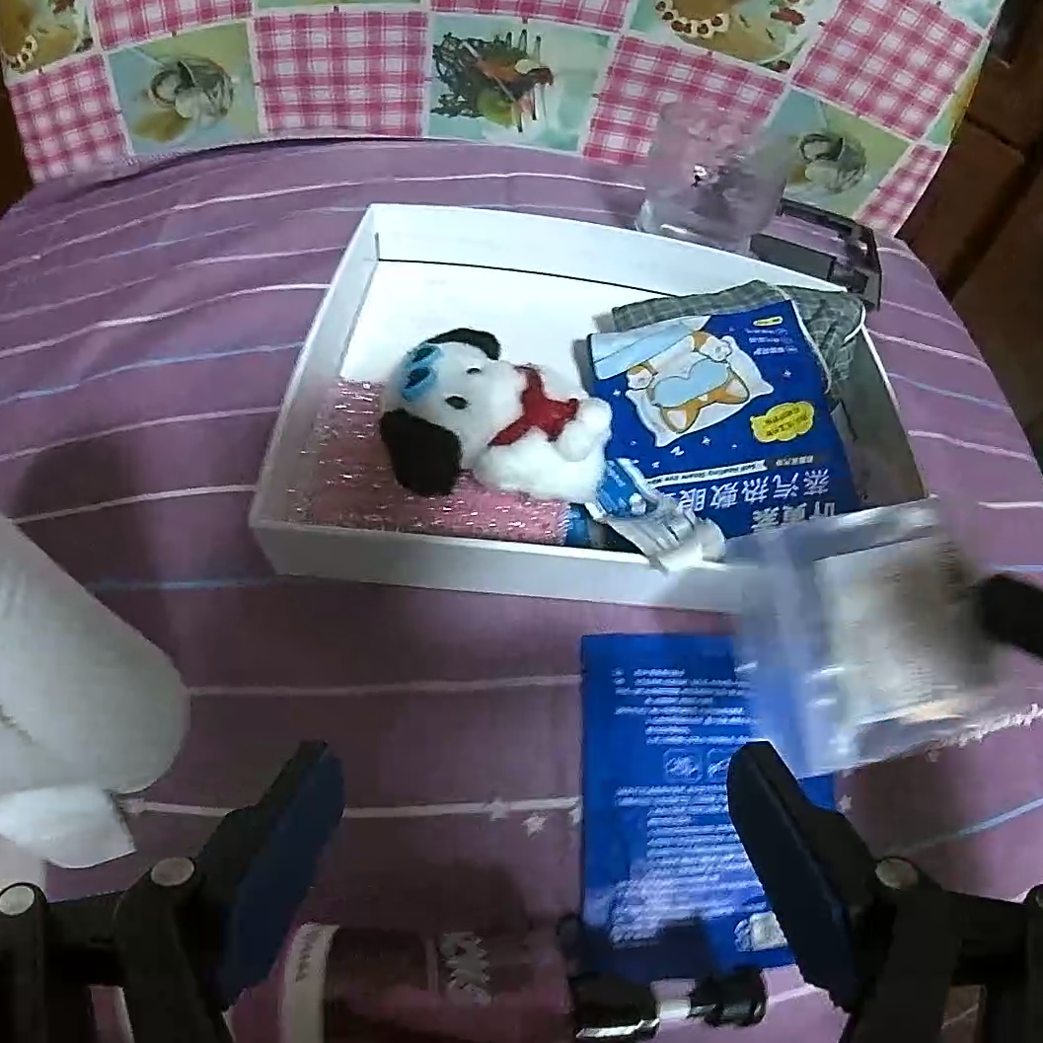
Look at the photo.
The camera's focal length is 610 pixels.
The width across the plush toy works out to seven centimetres.
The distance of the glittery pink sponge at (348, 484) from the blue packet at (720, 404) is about fifteen centimetres.
